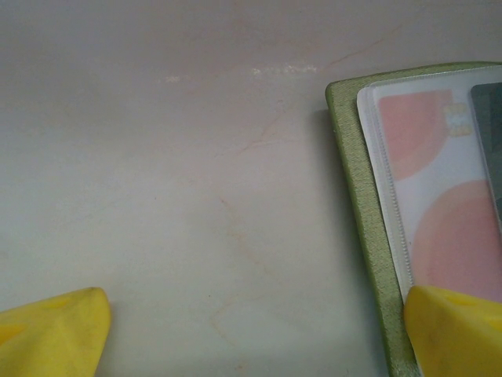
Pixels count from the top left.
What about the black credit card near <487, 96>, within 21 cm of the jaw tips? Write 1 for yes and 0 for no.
1
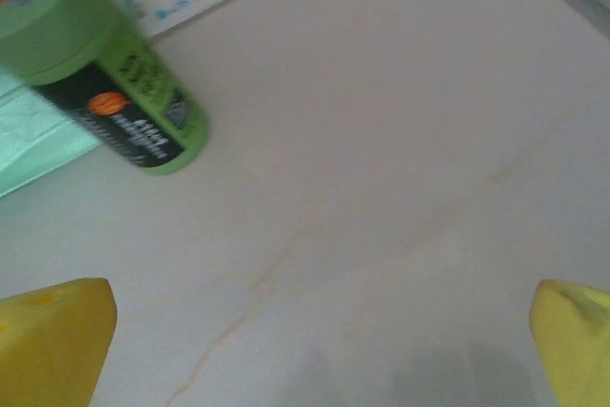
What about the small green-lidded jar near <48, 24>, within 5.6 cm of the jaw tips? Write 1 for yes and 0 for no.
0
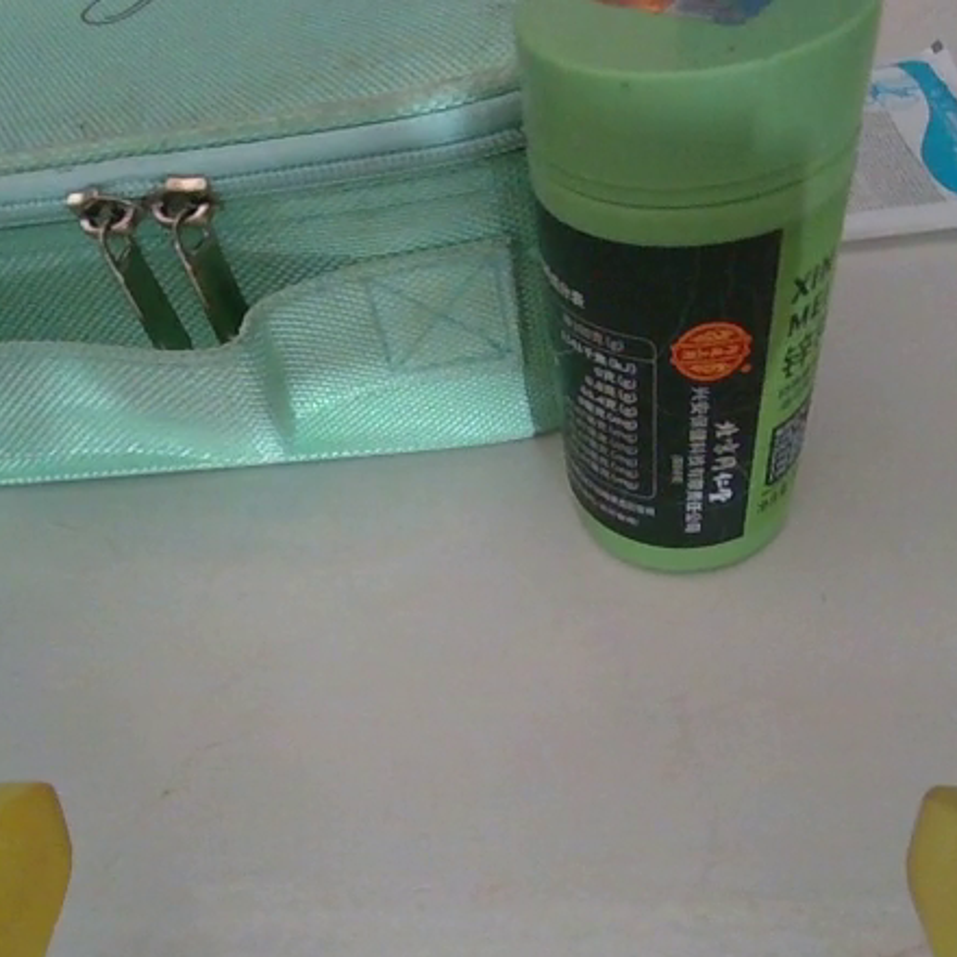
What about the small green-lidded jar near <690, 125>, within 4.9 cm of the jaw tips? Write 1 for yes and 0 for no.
0
